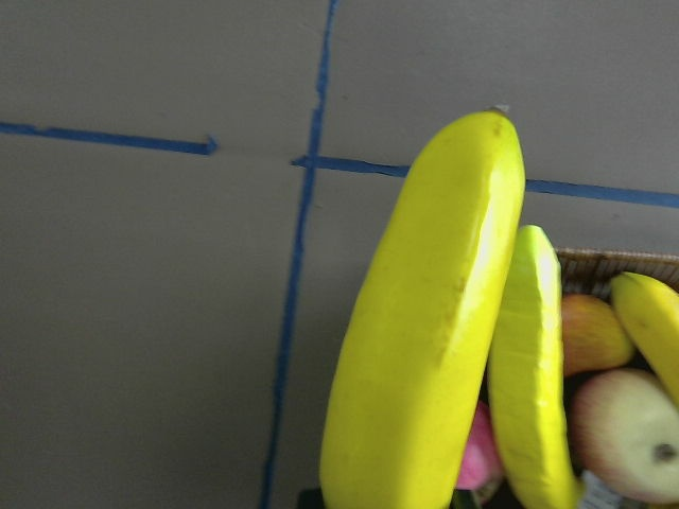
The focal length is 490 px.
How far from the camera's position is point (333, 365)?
403 mm

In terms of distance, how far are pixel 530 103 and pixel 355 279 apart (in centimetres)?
20.0

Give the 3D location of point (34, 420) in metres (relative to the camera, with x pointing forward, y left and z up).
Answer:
(0.443, 0.277, -0.152)

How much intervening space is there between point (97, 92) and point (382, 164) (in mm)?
278

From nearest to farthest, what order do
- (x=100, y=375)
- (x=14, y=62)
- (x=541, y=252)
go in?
1. (x=541, y=252)
2. (x=100, y=375)
3. (x=14, y=62)

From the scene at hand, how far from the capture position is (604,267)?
0.34 metres

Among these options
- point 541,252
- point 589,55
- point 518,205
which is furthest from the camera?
point 589,55

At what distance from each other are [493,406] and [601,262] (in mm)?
129

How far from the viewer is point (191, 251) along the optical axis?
0.43 m

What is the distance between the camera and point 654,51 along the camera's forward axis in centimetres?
38.2

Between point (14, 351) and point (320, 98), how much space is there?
0.36 metres

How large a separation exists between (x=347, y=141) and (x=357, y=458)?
0.32 meters

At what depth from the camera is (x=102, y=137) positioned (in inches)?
17.87

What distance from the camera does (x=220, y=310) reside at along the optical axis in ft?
1.39

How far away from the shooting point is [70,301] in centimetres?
44.6

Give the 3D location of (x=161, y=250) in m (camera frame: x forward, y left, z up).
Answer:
(0.435, 0.159, 0.002)

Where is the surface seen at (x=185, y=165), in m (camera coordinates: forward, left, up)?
(0.438, 0.139, 0.078)

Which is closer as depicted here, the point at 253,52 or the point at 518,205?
the point at 518,205

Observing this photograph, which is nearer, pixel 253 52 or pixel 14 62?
pixel 253 52

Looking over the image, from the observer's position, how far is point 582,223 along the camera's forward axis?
1.248 ft

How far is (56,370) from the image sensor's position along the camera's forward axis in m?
0.44

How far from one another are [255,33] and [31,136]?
0.24 m

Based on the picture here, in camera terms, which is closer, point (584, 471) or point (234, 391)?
point (584, 471)
